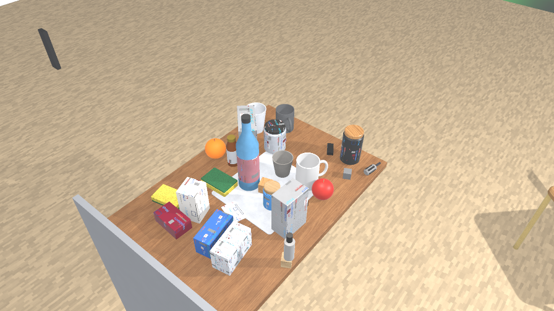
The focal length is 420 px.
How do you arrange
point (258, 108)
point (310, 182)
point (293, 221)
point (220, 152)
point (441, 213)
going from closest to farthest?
point (293, 221), point (310, 182), point (220, 152), point (258, 108), point (441, 213)

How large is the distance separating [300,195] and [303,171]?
0.626ft

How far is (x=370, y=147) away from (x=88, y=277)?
6.236ft

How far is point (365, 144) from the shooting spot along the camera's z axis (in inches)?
114.90

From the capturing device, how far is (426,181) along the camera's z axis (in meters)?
2.66

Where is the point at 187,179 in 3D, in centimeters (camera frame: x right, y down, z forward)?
(-28.9, 7.9, 135.5)

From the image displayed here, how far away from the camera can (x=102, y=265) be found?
2.19m

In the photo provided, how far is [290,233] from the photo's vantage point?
1.19m

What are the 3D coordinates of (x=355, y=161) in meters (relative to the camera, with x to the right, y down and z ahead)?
(0.294, 0.024, 1.583)

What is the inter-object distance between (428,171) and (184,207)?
1872 mm

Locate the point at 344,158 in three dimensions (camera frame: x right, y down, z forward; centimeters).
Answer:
(25.2, 1.3, 158.3)

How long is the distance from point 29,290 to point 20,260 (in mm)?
217

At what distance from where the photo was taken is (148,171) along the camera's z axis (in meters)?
2.71

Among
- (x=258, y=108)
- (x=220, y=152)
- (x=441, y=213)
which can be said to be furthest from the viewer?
(x=441, y=213)

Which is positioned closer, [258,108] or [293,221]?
[293,221]

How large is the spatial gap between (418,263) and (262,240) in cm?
121.7

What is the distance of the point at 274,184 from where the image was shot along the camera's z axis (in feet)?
4.54

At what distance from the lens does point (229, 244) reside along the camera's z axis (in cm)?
122.5

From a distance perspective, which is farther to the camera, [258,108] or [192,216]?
[258,108]

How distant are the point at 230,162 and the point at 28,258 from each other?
1.40m

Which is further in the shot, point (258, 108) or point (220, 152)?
point (258, 108)

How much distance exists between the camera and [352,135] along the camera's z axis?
1.50 m

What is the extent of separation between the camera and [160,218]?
134.3 centimetres
